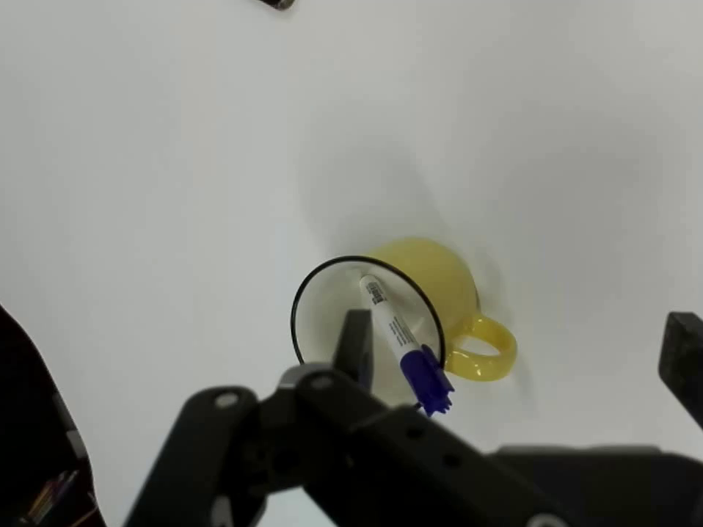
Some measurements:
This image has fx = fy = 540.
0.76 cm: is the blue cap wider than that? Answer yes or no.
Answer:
Yes.
